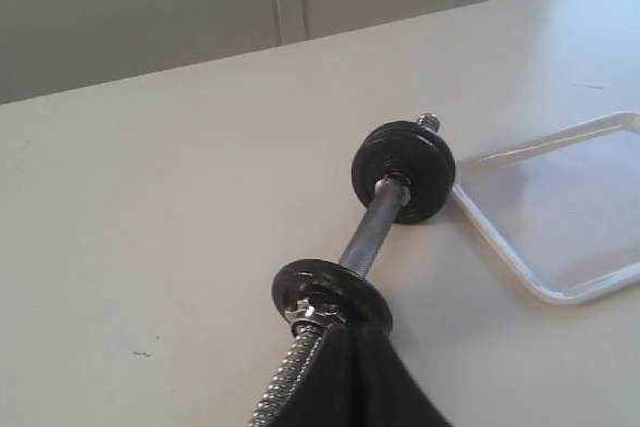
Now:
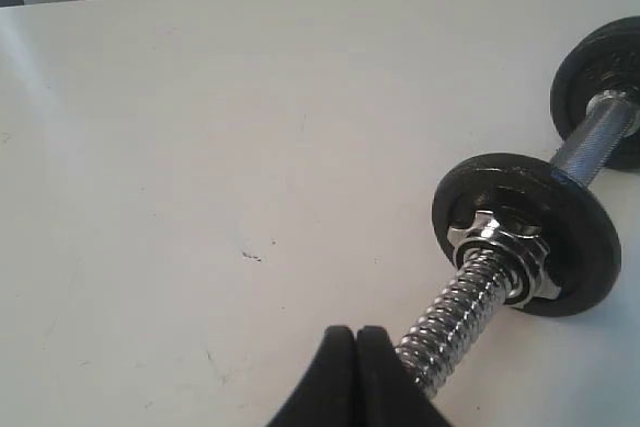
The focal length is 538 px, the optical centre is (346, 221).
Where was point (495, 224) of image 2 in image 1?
[311, 308]
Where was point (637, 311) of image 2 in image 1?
[419, 335]
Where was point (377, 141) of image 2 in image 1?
[229, 228]
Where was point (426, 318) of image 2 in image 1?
[273, 386]
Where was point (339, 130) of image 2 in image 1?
[197, 223]
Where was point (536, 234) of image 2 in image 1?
[336, 310]
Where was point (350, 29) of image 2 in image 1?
[193, 117]
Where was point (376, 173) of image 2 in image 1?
[232, 259]
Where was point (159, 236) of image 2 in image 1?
[59, 352]
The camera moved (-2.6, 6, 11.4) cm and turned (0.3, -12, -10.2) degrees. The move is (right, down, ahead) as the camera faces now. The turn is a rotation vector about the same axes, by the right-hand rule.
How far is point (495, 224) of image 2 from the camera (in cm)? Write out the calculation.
In image 1: (311, 308)
Lens distortion: small
With the camera's turn undone = (311, 308) rotated by (-0.3, 12, 10.2) degrees = (408, 314)
Shift in y = 314 - 224 = 90 px
Pixels from centre = 314 - 221 = 93 px
Depth = (focal length * move down - pixels from centre * move ahead) / shift = (538 * 6 - 93 * 11.4) / 90 = (3228 - 1060.2) / 90 = 2167.8 / 90 = 24.1 cm
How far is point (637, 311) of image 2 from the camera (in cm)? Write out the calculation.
In image 1: (419, 335)
Lens distortion: small
With the camera's turn undone = (419, 335) rotated by (-0.3, 12, 10.2) degrees = (515, 366)
Shift in x = 515 - 637 = -122 px
Pixels from centre = 515 - 346 = 169 px
Depth = (focal length * move right - pixels from centre * move ahead) / shift = (538 * (-2.6) - 169 * 11.4) / (-122) = (-1398.8 - 1926.6) / (-122) = -3325.4 / (-122) = 27.3 cm
